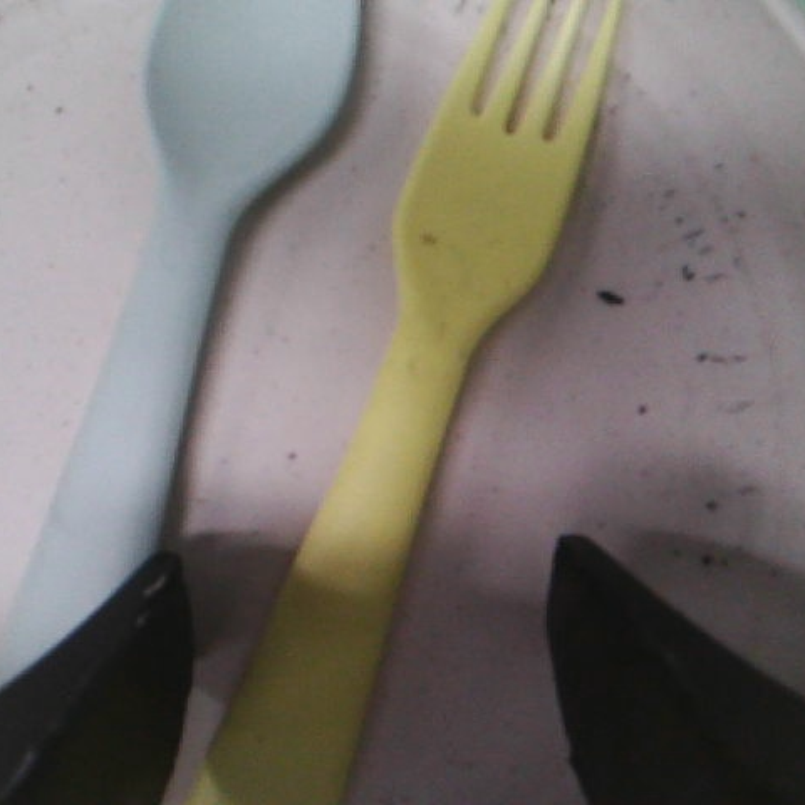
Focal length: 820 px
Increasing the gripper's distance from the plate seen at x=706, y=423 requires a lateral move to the left.
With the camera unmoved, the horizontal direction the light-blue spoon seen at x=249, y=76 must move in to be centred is right.
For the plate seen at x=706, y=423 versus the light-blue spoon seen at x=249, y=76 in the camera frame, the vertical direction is down.
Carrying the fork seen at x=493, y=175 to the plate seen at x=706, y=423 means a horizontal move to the right in the frame.
